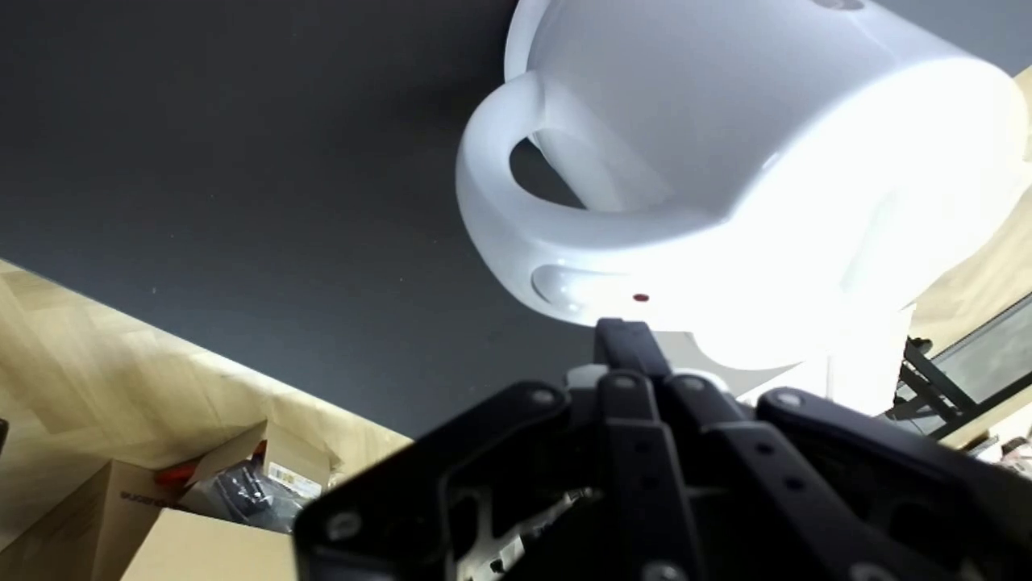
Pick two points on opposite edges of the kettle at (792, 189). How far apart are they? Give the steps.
Physical span ≈ 19.3 cm
Edge pixels: (504, 83), (969, 255)
Span in the image = √((969 − 504)² + (255 − 83)²) = 496 px
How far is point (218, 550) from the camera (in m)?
1.32
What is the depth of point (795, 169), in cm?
16.4
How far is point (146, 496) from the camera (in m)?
1.43
